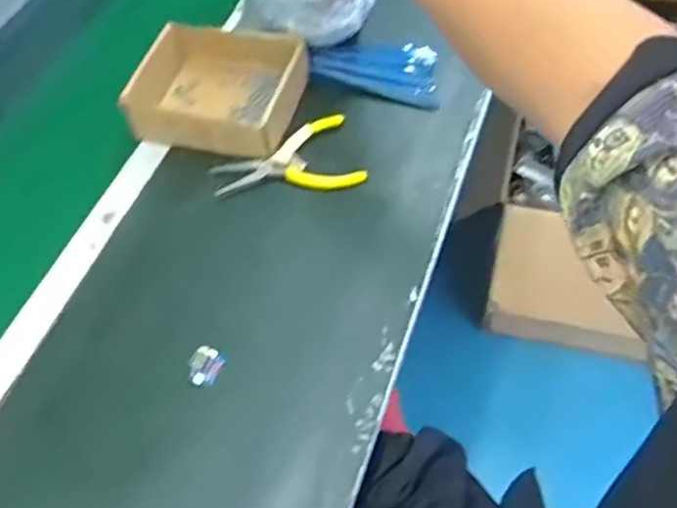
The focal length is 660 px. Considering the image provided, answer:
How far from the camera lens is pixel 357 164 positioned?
693 mm

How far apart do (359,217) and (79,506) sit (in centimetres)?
34.5

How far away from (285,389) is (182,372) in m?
0.087

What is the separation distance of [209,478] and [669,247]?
363 millimetres

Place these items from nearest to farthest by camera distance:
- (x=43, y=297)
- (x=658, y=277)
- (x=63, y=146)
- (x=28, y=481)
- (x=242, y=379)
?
(x=658, y=277) < (x=28, y=481) < (x=242, y=379) < (x=43, y=297) < (x=63, y=146)

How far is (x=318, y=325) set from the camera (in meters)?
0.573

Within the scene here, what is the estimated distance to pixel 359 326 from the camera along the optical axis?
1.866ft

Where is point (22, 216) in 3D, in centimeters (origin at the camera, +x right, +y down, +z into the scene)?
(-37.0, -4.4, 76.5)

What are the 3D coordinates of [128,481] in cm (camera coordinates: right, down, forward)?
(-15.5, 16.7, 49.0)

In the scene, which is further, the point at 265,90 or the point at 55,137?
the point at 55,137

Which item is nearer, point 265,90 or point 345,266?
point 345,266

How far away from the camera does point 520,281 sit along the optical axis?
40.16 inches

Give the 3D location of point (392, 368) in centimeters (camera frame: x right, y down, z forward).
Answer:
(4.5, 9.5, 55.2)

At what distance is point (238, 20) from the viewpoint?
2.613 ft

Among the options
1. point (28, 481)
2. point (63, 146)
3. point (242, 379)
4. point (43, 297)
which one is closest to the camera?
point (28, 481)

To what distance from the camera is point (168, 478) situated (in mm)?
498

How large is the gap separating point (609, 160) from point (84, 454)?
409 mm

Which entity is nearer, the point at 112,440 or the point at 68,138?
the point at 112,440

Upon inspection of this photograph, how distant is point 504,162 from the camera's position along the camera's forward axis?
1.100 metres

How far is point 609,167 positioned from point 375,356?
0.910ft

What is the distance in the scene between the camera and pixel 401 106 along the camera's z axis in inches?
28.74

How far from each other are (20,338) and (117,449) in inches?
7.53

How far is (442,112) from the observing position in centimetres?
71.5
